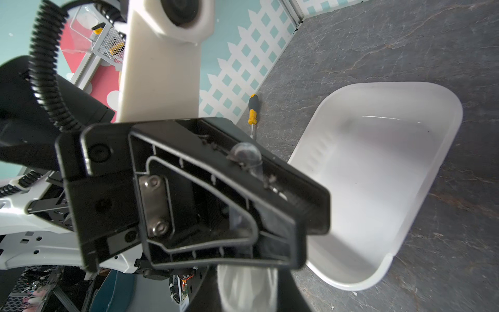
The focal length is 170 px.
**Question:** Quick sanity check: is the white tray near (375, 143) closer than 5 in to the end effector tips?
**Answer:** nope

